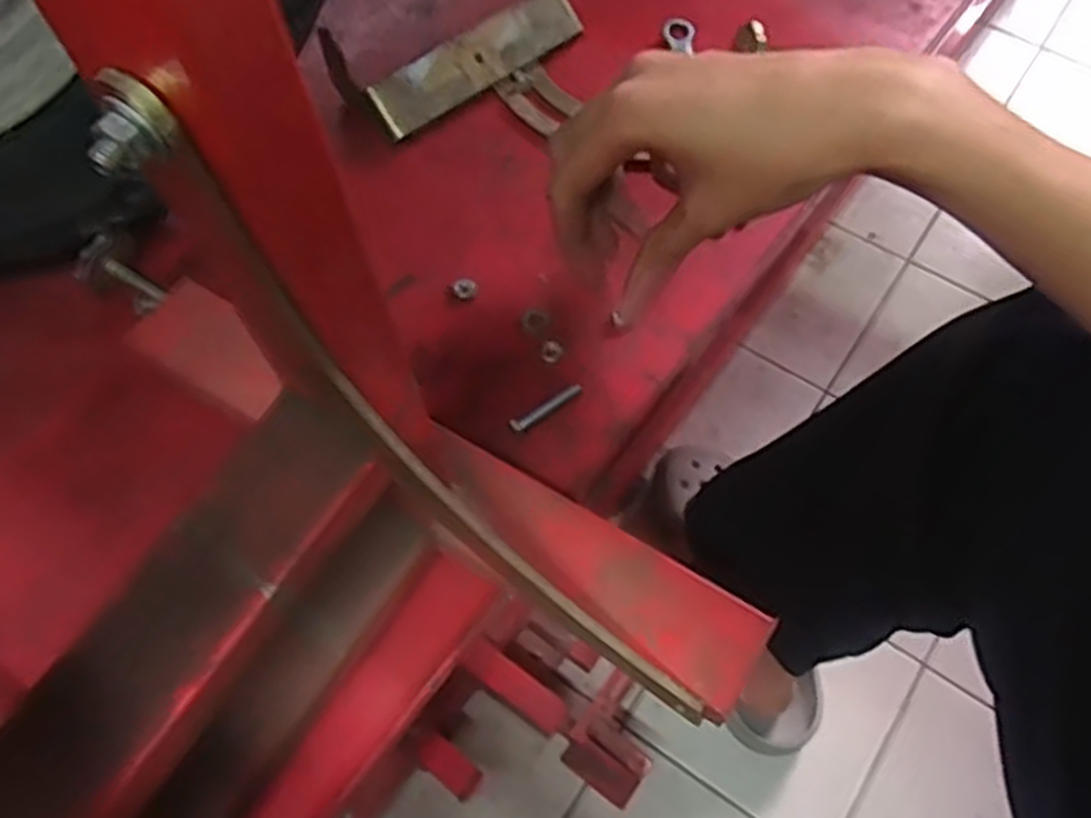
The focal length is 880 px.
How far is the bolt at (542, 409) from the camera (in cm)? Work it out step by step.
Edges: (511, 429), (581, 388)
Actual size ~ 3.6 cm
Size in the image = sqrt((581 - 511)**2 + (429 - 388)**2) = 81 px
Distance = focal length * actual size / size in the image = 880 * 3.6 / 81 = 39.1 cm
